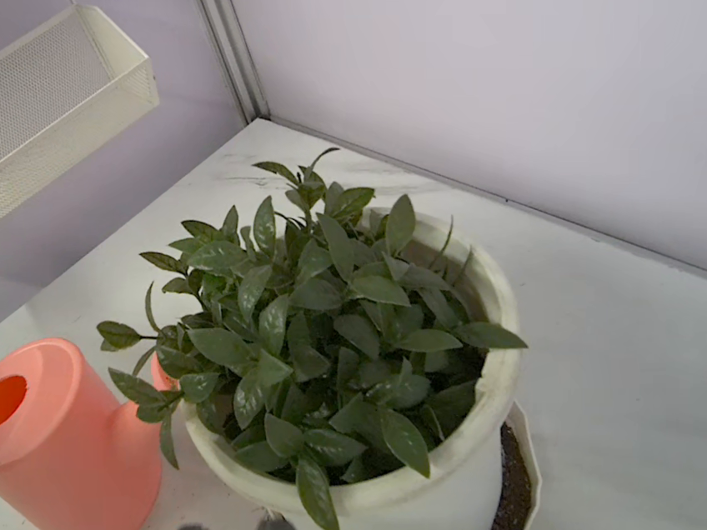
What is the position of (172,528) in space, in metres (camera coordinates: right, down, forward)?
(-0.128, 0.173, 0.384)

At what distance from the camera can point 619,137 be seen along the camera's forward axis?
43.8 cm

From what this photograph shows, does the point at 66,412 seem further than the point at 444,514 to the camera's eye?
Yes

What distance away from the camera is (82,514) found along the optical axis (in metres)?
0.348

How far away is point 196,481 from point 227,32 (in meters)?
0.521

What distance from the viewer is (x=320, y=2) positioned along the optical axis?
56.8 centimetres

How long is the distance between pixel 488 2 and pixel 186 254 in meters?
0.299

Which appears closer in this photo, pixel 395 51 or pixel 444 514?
pixel 444 514

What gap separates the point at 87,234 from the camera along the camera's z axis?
0.670 meters

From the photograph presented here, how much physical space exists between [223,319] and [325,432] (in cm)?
6.5

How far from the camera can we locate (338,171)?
24.52 inches

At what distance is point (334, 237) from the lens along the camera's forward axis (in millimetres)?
234

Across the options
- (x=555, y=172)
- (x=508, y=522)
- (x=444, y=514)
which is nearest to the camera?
(x=444, y=514)

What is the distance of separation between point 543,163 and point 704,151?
0.112 meters

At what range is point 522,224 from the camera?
0.507 metres

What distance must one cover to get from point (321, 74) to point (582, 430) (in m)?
0.426

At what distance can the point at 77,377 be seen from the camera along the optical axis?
333 mm

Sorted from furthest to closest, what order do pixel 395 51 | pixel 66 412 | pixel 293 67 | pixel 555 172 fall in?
pixel 293 67, pixel 395 51, pixel 555 172, pixel 66 412

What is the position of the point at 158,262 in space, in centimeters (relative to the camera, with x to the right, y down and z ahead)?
(-10.1, -0.1, 27.5)

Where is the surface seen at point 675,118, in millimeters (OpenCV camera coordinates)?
(196, -88, 405)

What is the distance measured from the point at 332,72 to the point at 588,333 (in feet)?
1.176

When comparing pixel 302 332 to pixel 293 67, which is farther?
pixel 293 67

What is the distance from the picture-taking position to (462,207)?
1.754 ft
